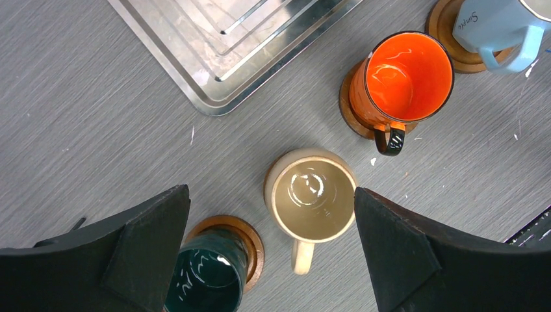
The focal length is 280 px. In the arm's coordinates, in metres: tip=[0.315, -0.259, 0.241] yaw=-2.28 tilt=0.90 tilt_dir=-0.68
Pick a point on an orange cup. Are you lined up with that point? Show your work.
Orange cup: at (402, 80)
Spot straight below the gripper: (277, 180)
Gap right in the picture ~ 0.155 m
Gap up in the picture ~ 0.121 m
Picture right, in the arm's axes = (cos(yaw), sin(yaw)) = (cos(-2.28), sin(-2.28)) = (-0.651, -0.759)
Picture up, in the arm's axes = (-sin(yaw), cos(yaw)) = (0.759, -0.651)
Move = gap right * picture right + gap up * picture up = 0.155 * (-0.651, -0.759) + 0.121 * (0.759, -0.651) = (-0.009, -0.196) m
Target = tip + move = (0.315, -0.259) + (-0.009, -0.196) = (0.306, -0.455) m
Length of the move = sqrt((-0.009)**2 + (-0.196)**2) = 0.196 m
Lined up (within 0.02 m)? 0.196 >= 0.02, so no
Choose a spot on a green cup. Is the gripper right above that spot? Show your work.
Green cup: at (209, 275)
Spot straight below the gripper: (277, 180)
Gap right in the picture ~ -0.092 m
Gap up in the picture ~ -0.131 m
Picture right, in the arm's axes = (cos(yaw), sin(yaw)) = (cos(-2.28), sin(-2.28)) = (-0.651, -0.759)
Picture up, in the arm's axes = (-sin(yaw), cos(yaw)) = (0.759, -0.651)
Move = gap right * picture right + gap up * picture up = -0.092 * (-0.651, -0.759) + (-0.131) * (0.759, -0.651) = (-0.040, 0.155) m
Target = tip + move = (0.315, -0.259) + (-0.040, 0.155) = (0.275, -0.104) m
Length of the move = sqrt((-0.040)**2 + 0.155**2) = 0.160 m
Lined up (within 0.02 m)? 0.160 >= 0.02, so no
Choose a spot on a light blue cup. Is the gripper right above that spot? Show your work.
Light blue cup: at (498, 24)
Spot straight below the gripper: (277, 180)
Gap right in the picture ~ 0.220 m
Gap up in the picture ~ 0.154 m
Picture right, in the arm's axes = (cos(yaw), sin(yaw)) = (cos(-2.28), sin(-2.28)) = (-0.651, -0.759)
Picture up, in the arm's axes = (-sin(yaw), cos(yaw)) = (0.759, -0.651)
Move = gap right * picture right + gap up * picture up = 0.220 * (-0.651, -0.759) + 0.154 * (0.759, -0.651) = (-0.026, -0.267) m
Target = tip + move = (0.315, -0.259) + (-0.026, -0.267) = (0.289, -0.526) m
Length of the move = sqrt((-0.026)**2 + (-0.267)**2) = 0.268 m
Lined up (within 0.02 m)? 0.268 >= 0.02, so no
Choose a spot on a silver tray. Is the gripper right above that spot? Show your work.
Silver tray: at (221, 42)
Spot straight below the gripper: (277, 180)
Gap right in the picture ~ -0.077 m
Gap up in the picture ~ 0.178 m
Picture right, in the arm's axes = (cos(yaw), sin(yaw)) = (cos(-2.28), sin(-2.28)) = (-0.651, -0.759)
Picture up, in the arm's axes = (-sin(yaw), cos(yaw)) = (0.759, -0.651)
Move = gap right * picture right + gap up * picture up = -0.077 * (-0.651, -0.759) + 0.178 * (0.759, -0.651) = (0.185, -0.057) m
Target = tip + move = (0.315, -0.259) + (0.185, -0.057) = (0.500, -0.316) m
Length of the move = sqrt(0.185**2 + (-0.057)**2) = 0.194 m
Lined up (within 0.02 m)? 0.194 >= 0.02, so no
